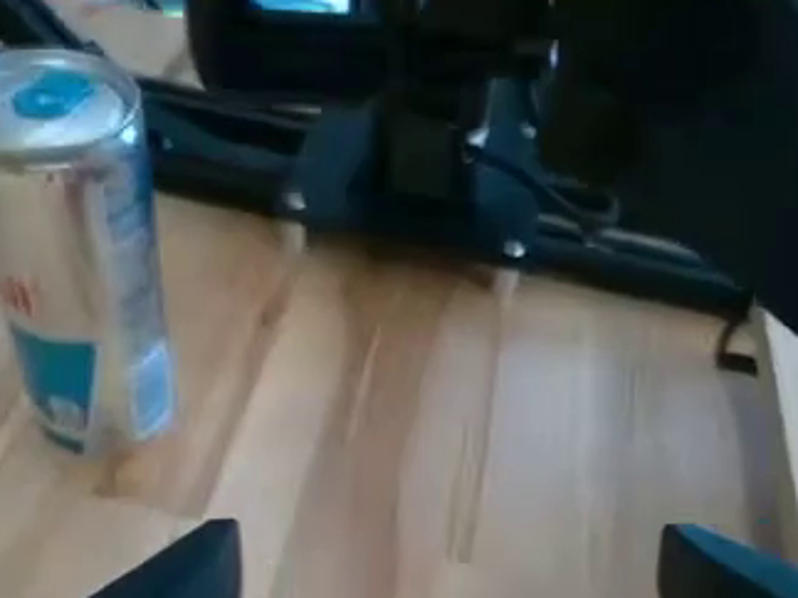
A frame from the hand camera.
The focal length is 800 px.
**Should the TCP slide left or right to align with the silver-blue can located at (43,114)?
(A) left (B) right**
(A) left

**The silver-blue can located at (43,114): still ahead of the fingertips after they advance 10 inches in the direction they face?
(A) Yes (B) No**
(B) No

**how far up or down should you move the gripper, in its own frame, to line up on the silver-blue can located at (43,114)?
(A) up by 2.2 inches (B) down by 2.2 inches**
(A) up by 2.2 inches

